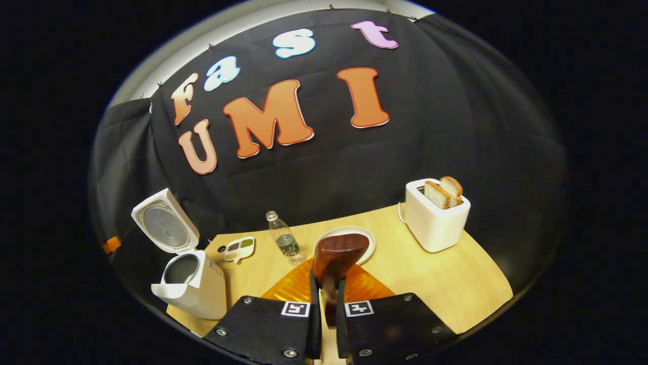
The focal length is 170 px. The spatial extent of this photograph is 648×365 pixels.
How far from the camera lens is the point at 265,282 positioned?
406 millimetres

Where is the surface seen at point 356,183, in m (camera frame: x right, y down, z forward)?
(0.139, -0.014, 0.711)

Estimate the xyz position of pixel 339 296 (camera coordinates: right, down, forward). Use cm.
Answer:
(0.9, 7.6, 7.6)

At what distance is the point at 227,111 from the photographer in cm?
56.3

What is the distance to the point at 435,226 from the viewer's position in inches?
12.30

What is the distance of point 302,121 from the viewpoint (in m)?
0.602

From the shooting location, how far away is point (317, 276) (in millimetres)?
97

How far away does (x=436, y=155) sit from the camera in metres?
0.622

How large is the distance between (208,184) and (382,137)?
953 millimetres

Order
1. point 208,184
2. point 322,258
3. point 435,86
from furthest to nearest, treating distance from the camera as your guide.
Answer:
point 208,184 → point 435,86 → point 322,258

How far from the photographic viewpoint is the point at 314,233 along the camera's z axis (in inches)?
24.68

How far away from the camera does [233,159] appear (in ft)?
2.210

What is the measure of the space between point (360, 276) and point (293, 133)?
630 millimetres

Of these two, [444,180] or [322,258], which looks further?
[444,180]

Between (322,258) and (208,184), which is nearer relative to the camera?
(322,258)

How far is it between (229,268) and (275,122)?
702 millimetres

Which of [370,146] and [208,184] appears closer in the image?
[370,146]

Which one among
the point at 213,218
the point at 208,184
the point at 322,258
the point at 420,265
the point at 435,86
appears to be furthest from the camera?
the point at 213,218

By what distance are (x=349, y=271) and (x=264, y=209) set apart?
0.763 metres

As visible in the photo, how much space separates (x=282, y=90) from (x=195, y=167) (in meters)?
0.694

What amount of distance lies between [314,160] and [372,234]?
408 millimetres

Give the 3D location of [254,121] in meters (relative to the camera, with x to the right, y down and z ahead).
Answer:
(-0.295, -0.309, 0.587)

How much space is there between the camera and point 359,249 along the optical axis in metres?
0.082
